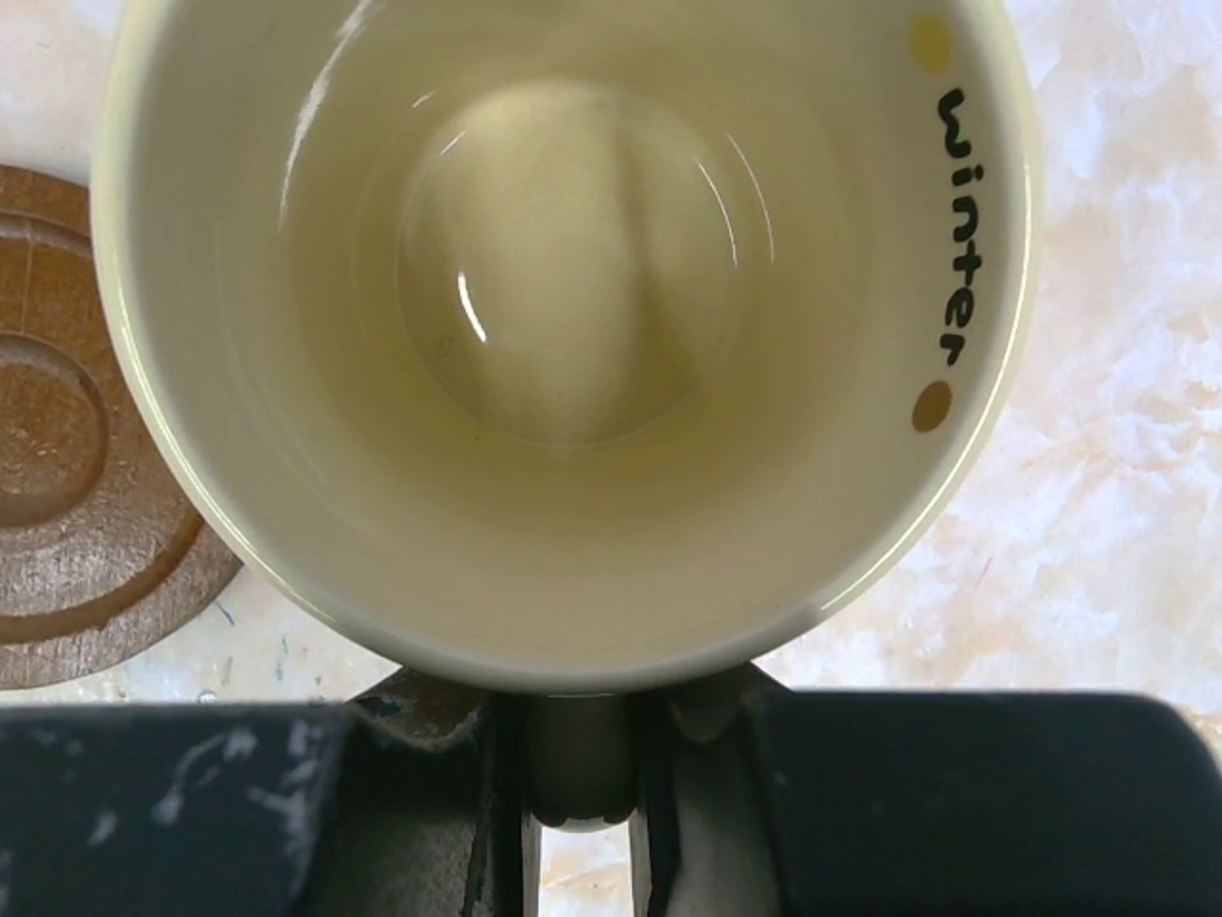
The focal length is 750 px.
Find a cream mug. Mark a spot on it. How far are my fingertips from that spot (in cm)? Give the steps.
Where the fingertips would meet: at (592, 566), depth ≈ 14.9 cm
Cream mug: at (569, 335), depth ≈ 14.7 cm
Ahead = object depth - fingertip depth = 14.7 - 14.9 = -0.2 cm
Right of the fingertips ≈ -0.4 cm
Down from the fingertips ≈ -4.6 cm
Total distance = √(ahead² + right² + down²) = √((-0.2)² + (-0.4)² + (-4.6)²) = 4.6 cm
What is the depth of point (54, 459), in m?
0.159
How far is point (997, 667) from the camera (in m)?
0.194
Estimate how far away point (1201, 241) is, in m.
0.192
